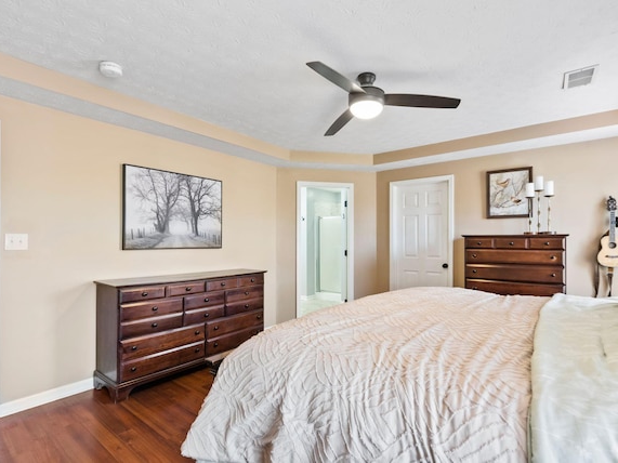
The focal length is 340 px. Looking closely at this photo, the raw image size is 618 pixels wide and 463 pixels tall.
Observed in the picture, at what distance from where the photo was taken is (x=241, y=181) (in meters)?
4.24

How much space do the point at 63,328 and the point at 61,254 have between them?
0.58m

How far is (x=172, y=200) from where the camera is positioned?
346cm

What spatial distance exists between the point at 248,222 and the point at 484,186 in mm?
2965

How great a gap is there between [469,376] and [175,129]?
3108 mm

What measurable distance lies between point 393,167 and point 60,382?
13.9 ft

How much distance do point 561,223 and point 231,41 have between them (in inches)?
145

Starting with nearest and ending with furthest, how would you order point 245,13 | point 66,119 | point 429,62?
1. point 245,13
2. point 429,62
3. point 66,119

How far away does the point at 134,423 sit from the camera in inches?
89.8

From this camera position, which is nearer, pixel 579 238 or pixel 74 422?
pixel 74 422

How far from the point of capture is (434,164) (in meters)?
4.46

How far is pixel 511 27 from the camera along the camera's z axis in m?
1.85

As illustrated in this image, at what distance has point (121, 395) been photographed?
2.60 meters

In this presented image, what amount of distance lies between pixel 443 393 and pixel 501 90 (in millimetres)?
2522

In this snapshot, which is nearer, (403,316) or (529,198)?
(403,316)

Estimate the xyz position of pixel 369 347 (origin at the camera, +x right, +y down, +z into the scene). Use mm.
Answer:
(243, 462, 1331)

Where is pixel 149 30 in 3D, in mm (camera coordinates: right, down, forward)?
(-903, -1145, 1968)

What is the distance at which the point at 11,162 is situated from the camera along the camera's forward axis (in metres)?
2.49

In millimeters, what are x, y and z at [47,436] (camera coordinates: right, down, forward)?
(-1616, 1270, 2165)

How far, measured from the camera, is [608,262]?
3.17 metres

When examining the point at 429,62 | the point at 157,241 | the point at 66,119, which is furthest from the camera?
the point at 157,241

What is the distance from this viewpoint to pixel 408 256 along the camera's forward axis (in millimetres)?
4734

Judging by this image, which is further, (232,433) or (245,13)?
(245,13)
